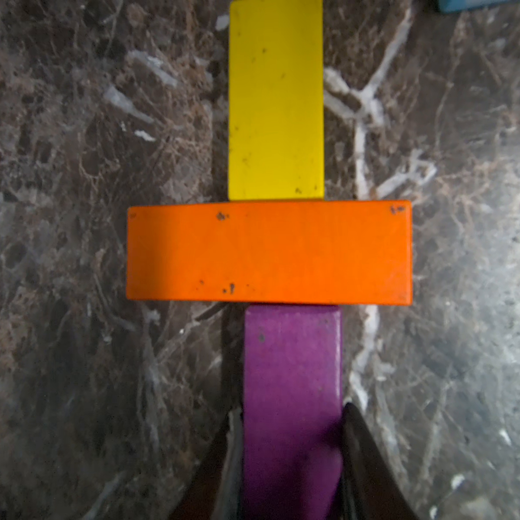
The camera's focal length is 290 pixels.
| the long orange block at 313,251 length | 0.088 m. |
